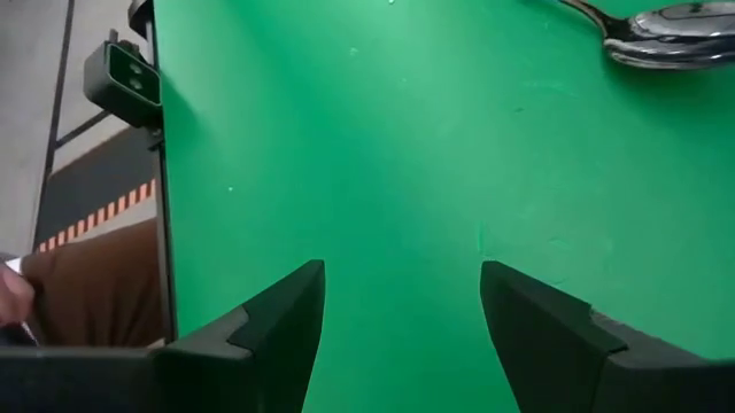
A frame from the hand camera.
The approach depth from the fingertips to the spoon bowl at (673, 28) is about 3.2 inches.
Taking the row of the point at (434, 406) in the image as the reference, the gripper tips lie above it.
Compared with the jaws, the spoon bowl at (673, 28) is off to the right.
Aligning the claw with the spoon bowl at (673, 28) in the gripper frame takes 4.7 inches right and 2.9 inches up.
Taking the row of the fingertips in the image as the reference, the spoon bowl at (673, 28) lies above it.
